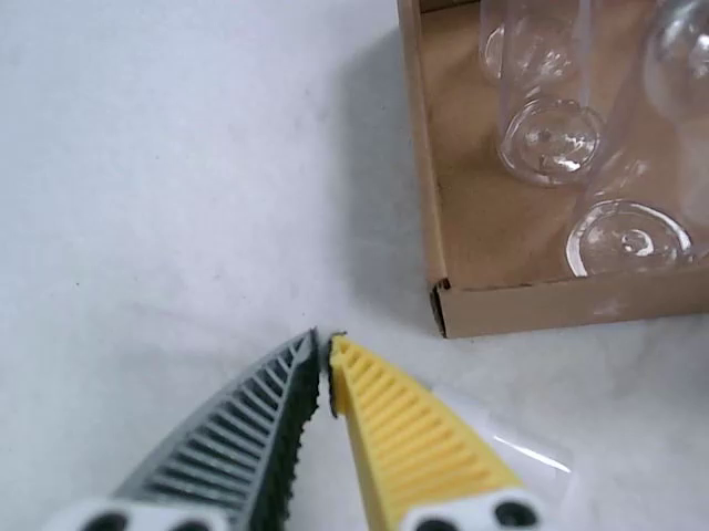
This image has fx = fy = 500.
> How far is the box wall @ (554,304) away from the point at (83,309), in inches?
7.1 inches.
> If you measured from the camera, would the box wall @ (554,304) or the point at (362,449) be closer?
The point at (362,449).
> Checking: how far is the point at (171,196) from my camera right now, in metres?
0.220 metres.
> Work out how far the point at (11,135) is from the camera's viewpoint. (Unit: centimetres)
26.1 centimetres.
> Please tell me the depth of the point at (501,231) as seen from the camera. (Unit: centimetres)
17.8 centimetres.
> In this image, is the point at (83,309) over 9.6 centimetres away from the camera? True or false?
True.
